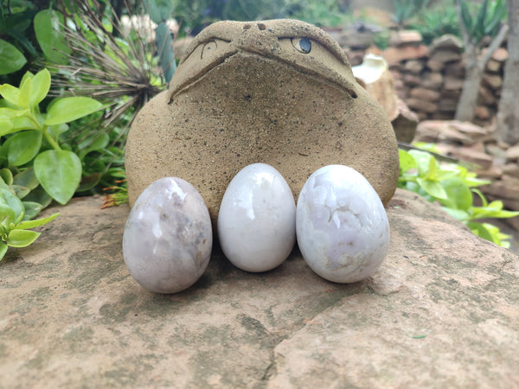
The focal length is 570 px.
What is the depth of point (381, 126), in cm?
41.6
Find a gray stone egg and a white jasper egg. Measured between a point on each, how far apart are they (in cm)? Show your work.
Gray stone egg: at (168, 236), depth ≈ 33.1 cm
White jasper egg: at (341, 225), depth ≈ 33.1 cm
Difference across the image ≈ 10.1 cm
Depth difference = 33.1 - 33.1 = 0.0 cm
Total distance = √(difference across the image² + depth difference²) = √(10.1² + 0.0²) = 10.1 cm
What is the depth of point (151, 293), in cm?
34.7
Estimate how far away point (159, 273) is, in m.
0.329
